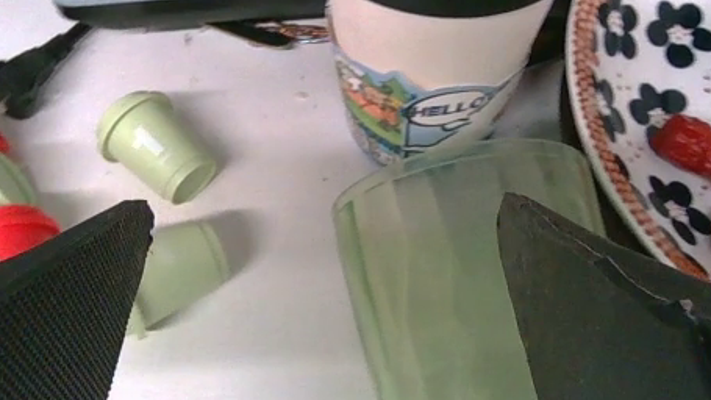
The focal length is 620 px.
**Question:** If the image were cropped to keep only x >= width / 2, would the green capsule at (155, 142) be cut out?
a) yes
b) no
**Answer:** a

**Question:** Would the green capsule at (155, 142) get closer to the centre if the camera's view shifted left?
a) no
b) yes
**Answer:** b

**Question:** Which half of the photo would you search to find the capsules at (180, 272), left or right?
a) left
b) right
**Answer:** a

